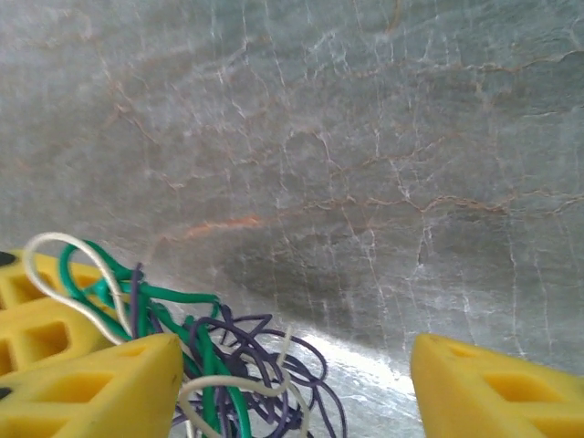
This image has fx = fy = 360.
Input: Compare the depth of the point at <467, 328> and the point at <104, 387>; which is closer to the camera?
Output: The nearer one is the point at <104, 387>.
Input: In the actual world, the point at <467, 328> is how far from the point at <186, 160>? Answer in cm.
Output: About 16.8 cm apart.
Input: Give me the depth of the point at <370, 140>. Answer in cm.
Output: It's roughly 16.0 cm from the lens.
